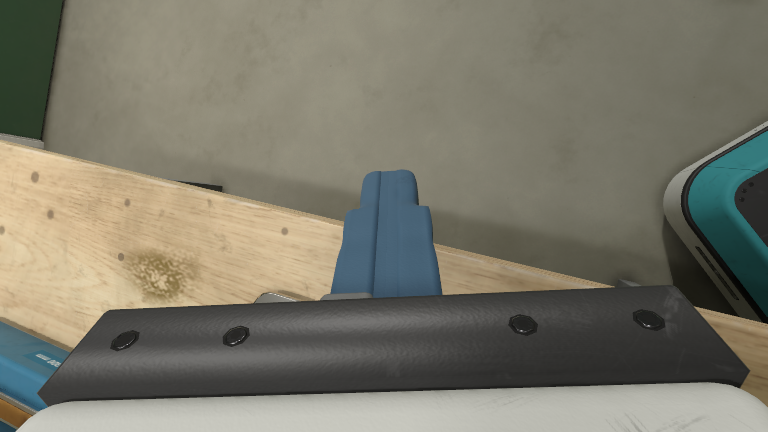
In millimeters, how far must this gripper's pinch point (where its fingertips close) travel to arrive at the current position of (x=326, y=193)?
1217

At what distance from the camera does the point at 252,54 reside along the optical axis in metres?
1.46

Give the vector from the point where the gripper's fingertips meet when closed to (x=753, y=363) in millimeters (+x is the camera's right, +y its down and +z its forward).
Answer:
(246, 109, 110)

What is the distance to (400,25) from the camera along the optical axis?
1.29 metres

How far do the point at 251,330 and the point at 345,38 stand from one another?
4.650 feet

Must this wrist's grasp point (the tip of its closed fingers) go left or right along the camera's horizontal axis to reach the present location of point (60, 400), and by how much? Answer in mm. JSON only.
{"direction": "left", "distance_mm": 56}

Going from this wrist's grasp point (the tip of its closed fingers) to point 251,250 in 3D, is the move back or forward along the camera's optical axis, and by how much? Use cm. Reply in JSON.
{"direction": "forward", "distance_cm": 23.2}

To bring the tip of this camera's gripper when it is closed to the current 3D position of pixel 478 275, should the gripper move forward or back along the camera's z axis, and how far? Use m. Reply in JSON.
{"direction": "forward", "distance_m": 0.166}

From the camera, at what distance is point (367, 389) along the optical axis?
0.206 ft

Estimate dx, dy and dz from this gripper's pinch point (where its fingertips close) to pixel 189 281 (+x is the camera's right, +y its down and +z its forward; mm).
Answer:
(-203, 77, 254)

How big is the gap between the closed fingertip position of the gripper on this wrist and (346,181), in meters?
1.19

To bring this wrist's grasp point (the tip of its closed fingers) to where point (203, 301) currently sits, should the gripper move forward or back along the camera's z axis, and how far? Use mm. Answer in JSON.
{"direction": "forward", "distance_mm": 249}

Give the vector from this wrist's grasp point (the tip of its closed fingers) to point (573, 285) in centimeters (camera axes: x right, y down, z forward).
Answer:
(14.1, 6.2, 14.5)

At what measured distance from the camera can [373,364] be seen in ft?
0.21

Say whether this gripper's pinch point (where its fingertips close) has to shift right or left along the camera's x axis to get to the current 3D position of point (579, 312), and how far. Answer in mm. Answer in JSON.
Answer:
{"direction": "right", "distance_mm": 31}

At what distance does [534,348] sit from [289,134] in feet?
4.67

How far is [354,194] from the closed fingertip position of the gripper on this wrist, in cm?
117.4

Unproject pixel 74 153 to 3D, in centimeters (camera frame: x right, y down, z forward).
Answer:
(-131.7, -26.6, 172.5)

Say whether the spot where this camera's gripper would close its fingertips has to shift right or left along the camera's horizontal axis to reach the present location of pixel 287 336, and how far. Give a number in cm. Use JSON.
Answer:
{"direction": "left", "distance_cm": 2.0}
